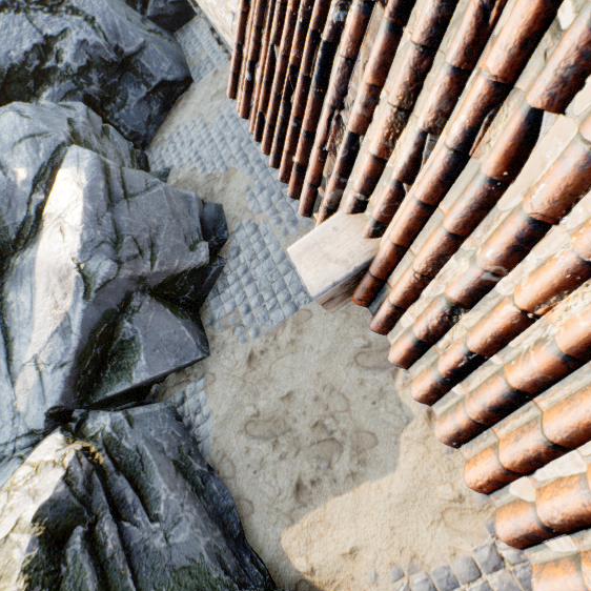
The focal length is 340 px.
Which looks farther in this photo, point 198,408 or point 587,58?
point 198,408

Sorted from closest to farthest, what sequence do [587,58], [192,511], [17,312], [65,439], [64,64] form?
1. [587,58]
2. [192,511]
3. [65,439]
4. [17,312]
5. [64,64]

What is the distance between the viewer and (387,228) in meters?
1.63

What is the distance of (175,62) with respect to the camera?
30.9ft

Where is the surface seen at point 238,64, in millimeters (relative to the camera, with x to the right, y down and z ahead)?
(-486, -1971, 2816)

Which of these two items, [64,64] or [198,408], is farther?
[64,64]

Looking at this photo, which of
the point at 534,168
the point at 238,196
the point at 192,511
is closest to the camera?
the point at 534,168

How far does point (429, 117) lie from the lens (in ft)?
4.11

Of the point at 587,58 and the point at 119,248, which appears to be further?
the point at 119,248

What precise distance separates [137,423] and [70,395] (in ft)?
3.47

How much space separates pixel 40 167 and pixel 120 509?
5725 mm

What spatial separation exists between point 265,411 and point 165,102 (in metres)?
9.08

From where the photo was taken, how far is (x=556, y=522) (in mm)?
1061

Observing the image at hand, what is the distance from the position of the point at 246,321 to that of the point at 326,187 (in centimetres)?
415

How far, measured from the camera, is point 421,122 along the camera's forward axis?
1.28 meters

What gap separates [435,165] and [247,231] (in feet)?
18.4

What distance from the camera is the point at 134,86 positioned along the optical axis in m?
9.00

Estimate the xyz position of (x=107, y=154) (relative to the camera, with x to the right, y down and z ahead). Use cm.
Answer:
(-406, -307, 727)

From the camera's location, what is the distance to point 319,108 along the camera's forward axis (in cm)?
189

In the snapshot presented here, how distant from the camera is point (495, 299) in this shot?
3.82 feet

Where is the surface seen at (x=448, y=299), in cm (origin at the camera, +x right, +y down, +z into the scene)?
(58, 1, 127)

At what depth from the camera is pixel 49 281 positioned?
5290mm

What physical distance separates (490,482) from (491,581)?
329cm
